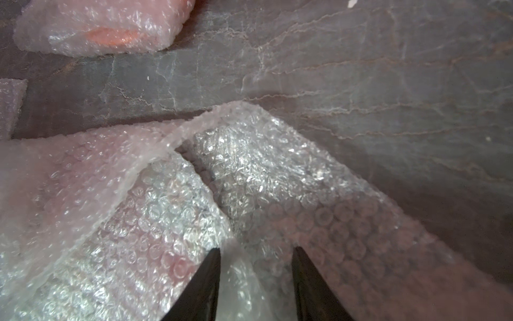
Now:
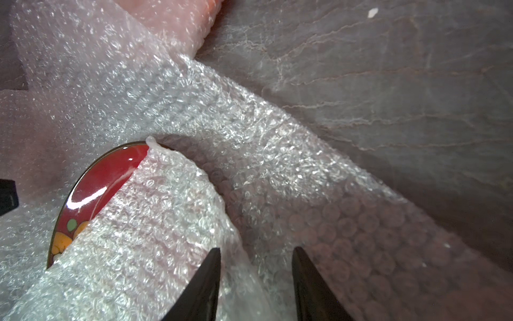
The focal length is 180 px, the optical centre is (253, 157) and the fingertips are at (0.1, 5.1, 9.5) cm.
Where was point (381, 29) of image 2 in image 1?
[360, 20]
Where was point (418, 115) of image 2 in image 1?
[393, 104]
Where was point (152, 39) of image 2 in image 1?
[124, 22]
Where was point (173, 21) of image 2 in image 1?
[148, 3]
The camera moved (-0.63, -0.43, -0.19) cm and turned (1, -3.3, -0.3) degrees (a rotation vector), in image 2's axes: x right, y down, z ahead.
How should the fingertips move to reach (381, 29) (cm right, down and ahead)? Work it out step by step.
Match in image 1: (360, 20)
Lens distortion: small
With the camera's turn undone = (360, 20) rotated by (-1, 3.3, 0.3) degrees = (374, 21)
Parallax in y = 21 − 29 = -8 px, too small to triangulate
Depth by eye ≈ 12.2 cm
Right of the camera ≈ 8.8 cm
Down from the camera ≈ -8.1 cm
Offset = (right, down, depth) − fingertips = (8.8, -8.1, 12.2) − (0.1, 5.1, 9.5) = (8.7, -13.2, 2.7) cm
Between the fingers? no
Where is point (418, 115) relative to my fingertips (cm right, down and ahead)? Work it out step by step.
Match in image 1: (393, 104)
Lens distortion: small
With the camera's turn undone = (393, 104) rotated by (-1, 3.3, 0.3) degrees = (410, 106)
Parallax in y = 106 − 115 = -9 px, too small to triangulate
Depth by eye ≈ 10.7 cm
Right of the camera ≈ 9.9 cm
Down from the camera ≈ -2.3 cm
Offset = (right, down, depth) − fingertips = (9.9, -2.3, 10.7) − (0.1, 5.1, 9.5) = (9.8, -7.4, 1.2) cm
Between the fingers? no
